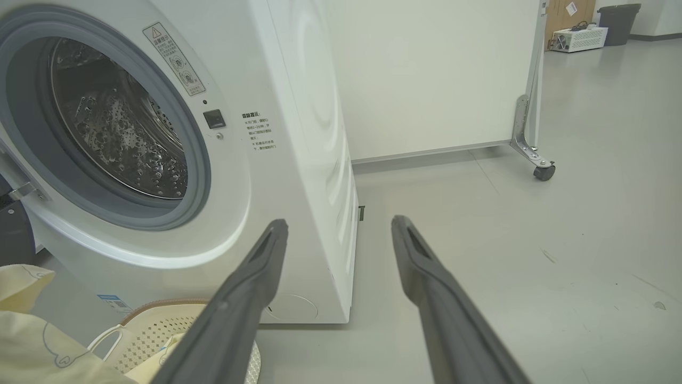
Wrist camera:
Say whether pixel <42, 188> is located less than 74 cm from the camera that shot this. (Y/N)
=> Y
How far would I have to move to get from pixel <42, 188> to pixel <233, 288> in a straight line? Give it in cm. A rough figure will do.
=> 61
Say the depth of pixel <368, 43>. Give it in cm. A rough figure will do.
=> 82
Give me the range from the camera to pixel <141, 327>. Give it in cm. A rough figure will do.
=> 53
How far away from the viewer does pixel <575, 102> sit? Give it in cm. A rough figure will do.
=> 129
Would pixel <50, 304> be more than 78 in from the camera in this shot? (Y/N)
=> N
